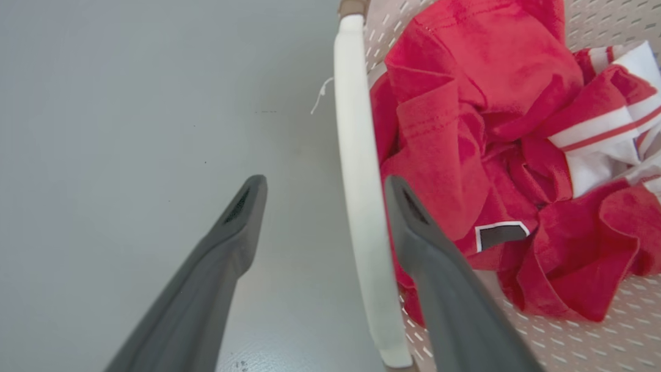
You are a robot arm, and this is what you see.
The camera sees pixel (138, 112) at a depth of 9.3 inches.
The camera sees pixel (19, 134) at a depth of 8.8 inches.
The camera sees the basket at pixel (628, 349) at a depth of 5.9 inches.
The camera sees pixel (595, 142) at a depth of 5.8 inches.
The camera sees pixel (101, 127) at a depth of 9.1 inches.
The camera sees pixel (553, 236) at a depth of 7.0 inches.
